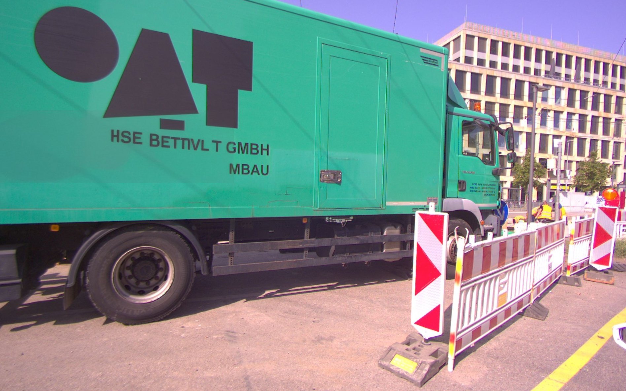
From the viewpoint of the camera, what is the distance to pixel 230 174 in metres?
3.73

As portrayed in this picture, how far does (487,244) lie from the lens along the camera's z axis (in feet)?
19.8

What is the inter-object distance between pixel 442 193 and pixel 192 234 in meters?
3.98

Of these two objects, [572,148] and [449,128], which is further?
[572,148]

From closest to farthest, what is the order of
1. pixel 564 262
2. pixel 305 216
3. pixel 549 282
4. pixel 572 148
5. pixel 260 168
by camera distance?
pixel 260 168 → pixel 305 216 → pixel 549 282 → pixel 564 262 → pixel 572 148

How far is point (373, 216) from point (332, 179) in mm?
833

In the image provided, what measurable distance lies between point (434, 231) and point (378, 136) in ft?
6.80

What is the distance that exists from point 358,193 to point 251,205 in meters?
1.50

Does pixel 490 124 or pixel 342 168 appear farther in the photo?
pixel 490 124

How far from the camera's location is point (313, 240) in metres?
4.92

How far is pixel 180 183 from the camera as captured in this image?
3501 millimetres

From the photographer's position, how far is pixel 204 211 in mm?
3605

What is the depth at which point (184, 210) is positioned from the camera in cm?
351

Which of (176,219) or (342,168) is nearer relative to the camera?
(176,219)

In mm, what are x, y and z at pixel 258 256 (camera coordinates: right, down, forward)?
(-657, 706, 3898)

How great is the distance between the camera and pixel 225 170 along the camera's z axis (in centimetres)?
368

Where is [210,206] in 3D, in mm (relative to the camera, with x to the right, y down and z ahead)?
(-1157, 119, 3654)

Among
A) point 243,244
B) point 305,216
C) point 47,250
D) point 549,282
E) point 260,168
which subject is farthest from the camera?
point 549,282

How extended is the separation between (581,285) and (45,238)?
7837mm

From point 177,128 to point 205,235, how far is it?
4.86ft

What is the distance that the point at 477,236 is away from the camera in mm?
5710

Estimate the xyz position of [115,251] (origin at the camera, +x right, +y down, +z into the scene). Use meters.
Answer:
(-2.00, 0.54, 3.29)

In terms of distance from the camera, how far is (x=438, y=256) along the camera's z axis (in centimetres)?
298
